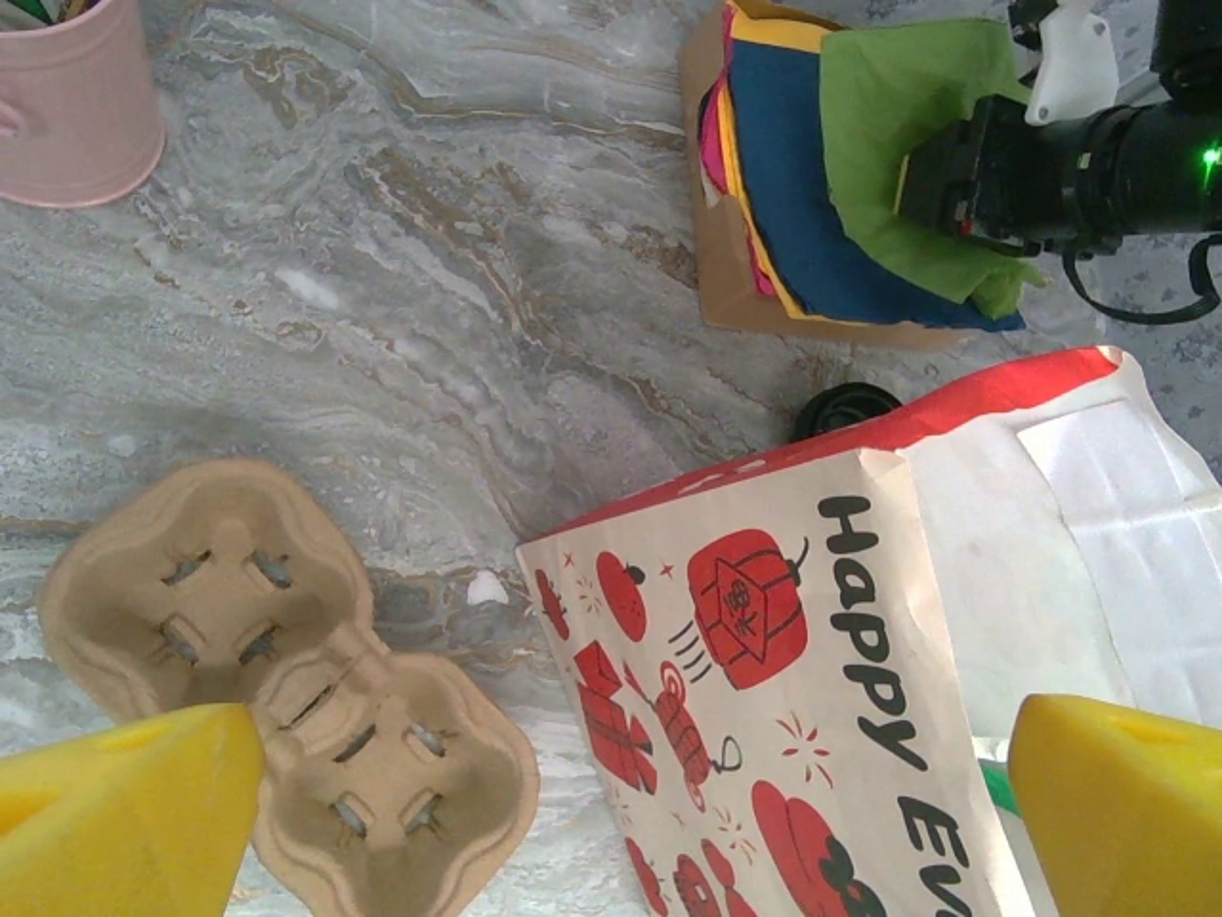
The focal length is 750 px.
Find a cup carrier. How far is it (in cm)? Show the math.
Position in the image: (287, 707)
Opposite edges: (117, 512), (488, 884)
Size in the image = √((488 - 117)² + (884 - 512)²) = 525 px
Actual size ≈ 21.2 cm
Depth = focal length · actual size / size in the image = 750 · 21.2 / 525 = 30.3 cm
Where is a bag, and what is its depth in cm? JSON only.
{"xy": [841, 648], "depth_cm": 19.2}
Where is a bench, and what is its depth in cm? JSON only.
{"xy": [478, 289], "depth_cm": 42.3}
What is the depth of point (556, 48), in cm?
48.1
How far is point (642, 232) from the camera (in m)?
0.479
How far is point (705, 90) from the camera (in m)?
0.480
